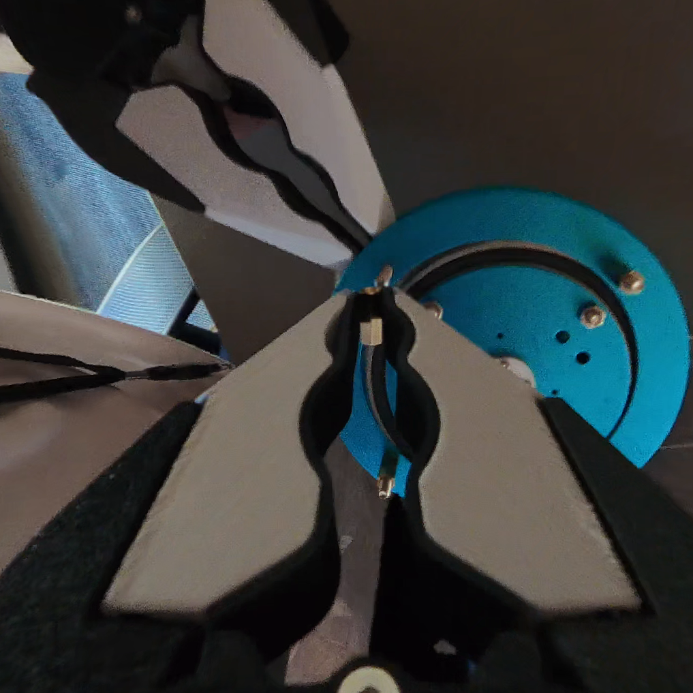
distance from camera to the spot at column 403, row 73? ~24.8 cm
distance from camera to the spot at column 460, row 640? ~7.2 cm
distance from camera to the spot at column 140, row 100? ~18.0 cm
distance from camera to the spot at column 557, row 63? ~20.9 cm
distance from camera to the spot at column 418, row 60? ~24.4 cm
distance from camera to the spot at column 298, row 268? ~28.3 cm
